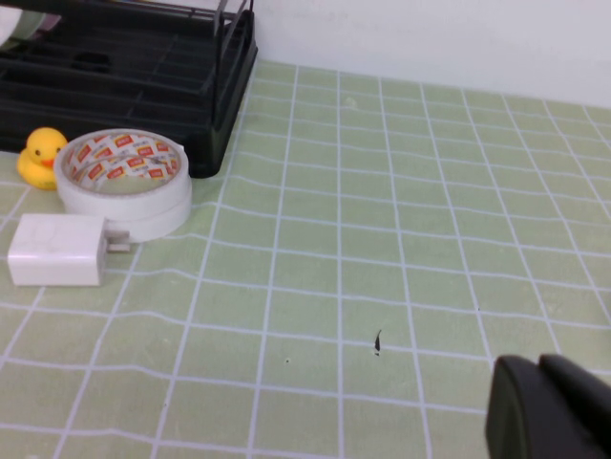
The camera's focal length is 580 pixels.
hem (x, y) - No hem in view
